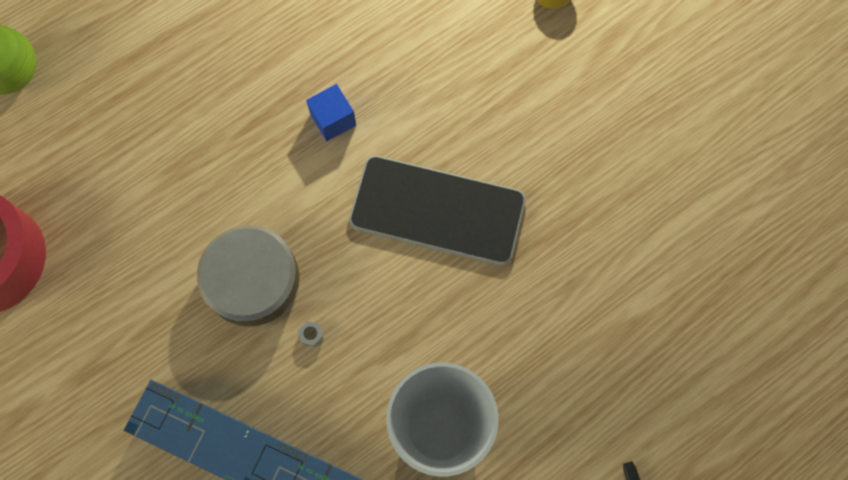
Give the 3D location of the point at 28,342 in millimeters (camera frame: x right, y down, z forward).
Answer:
(-347, 90, 789)

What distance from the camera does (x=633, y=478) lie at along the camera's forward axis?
2.460ft

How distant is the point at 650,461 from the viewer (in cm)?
76.2

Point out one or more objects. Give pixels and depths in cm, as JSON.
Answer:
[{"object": "nut", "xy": [305, 329], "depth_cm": 78.5}, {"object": "phone", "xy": [438, 210], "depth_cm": 81.4}]

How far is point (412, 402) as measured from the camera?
743mm

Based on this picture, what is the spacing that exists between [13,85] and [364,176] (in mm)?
332

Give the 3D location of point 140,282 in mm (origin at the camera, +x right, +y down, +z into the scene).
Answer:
(-253, 38, 804)

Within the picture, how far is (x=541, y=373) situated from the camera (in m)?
0.782

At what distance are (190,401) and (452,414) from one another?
0.718ft

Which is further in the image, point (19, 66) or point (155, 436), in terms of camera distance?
point (19, 66)

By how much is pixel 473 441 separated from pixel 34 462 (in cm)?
37.2

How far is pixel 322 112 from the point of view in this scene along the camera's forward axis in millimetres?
814

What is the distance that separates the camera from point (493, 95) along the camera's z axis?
2.803ft

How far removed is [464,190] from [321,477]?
28.1 centimetres

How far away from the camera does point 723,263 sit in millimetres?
809

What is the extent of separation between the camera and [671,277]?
2.643ft

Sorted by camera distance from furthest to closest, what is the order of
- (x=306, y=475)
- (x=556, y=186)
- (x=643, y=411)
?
(x=556, y=186), (x=643, y=411), (x=306, y=475)

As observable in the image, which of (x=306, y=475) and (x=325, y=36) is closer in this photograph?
(x=306, y=475)
